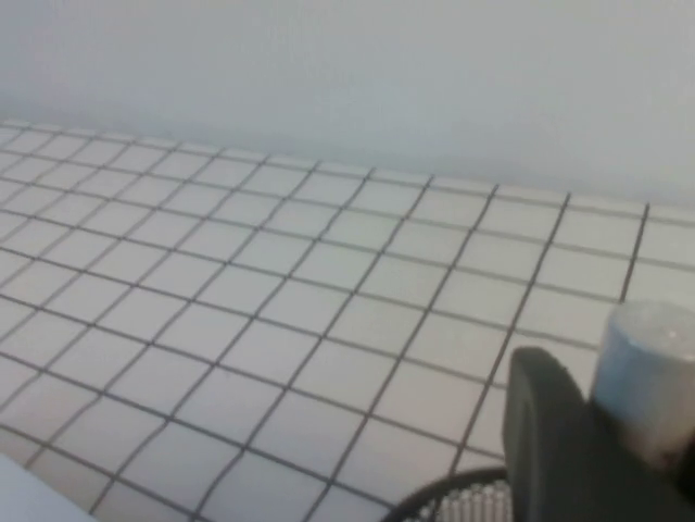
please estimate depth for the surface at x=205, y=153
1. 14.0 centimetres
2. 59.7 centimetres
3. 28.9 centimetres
2. 59.7 centimetres
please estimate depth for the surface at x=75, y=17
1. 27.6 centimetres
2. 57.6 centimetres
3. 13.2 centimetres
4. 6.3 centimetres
2. 57.6 centimetres
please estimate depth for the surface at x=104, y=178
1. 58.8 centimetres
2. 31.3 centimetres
1. 58.8 centimetres
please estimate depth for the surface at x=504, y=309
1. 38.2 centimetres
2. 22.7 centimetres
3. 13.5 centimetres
1. 38.2 centimetres
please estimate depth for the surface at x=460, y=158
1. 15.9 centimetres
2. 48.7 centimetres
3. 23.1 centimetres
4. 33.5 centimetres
2. 48.7 centimetres
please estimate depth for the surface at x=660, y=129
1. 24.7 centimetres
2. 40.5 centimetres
2. 40.5 centimetres
